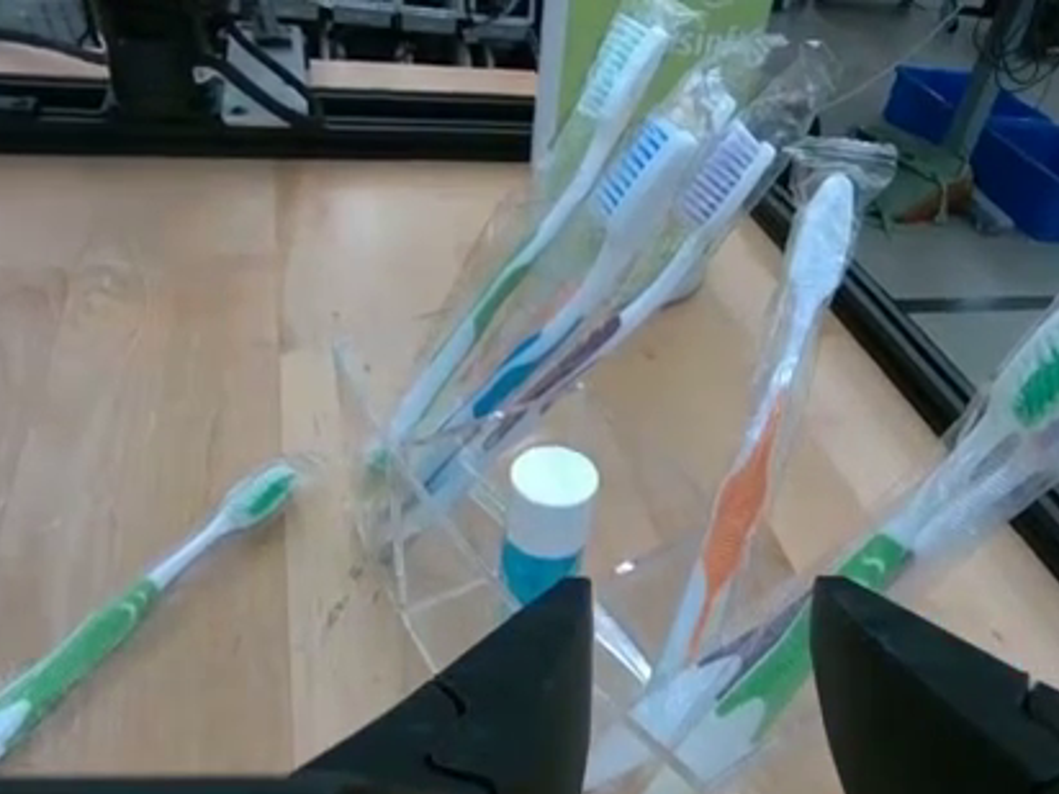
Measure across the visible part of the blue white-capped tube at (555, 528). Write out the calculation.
Physical size ~ 2.0 cm
Edges: (508, 523), (588, 532)
Size in pixels = sqrt((588 - 508)**2 + (532 - 523)**2) = 81 px
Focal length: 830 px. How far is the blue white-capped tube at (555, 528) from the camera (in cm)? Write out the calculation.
Distance from the camera = focal length * physical size / size in pixels = 830 * 2.0 / 81 = 20.5 cm
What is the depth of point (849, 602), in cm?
9.6
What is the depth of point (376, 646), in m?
0.276
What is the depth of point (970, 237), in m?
2.618
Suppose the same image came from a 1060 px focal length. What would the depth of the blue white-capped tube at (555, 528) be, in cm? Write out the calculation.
Distance from the camera = focal length * physical size / size in pixels = 1060 * 2.0 / 81 = 26.2 cm
